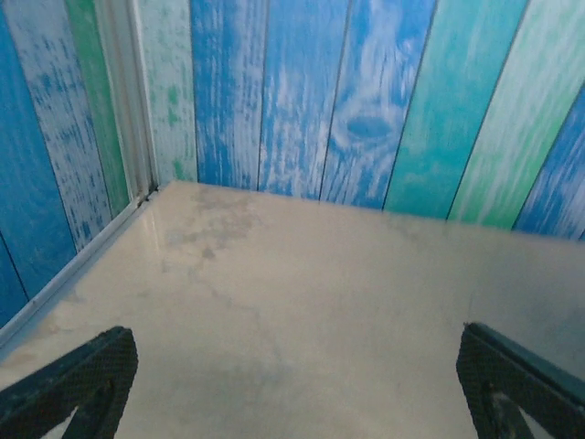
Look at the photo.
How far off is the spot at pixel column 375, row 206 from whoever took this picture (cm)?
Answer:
53.3 cm
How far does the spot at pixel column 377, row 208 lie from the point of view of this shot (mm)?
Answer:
535 mm
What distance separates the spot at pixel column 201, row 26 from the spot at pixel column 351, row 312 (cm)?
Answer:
38.1 cm
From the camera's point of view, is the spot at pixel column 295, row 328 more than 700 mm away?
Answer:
no
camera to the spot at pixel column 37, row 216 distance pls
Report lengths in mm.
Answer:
372 mm
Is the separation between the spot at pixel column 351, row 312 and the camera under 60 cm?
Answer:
yes
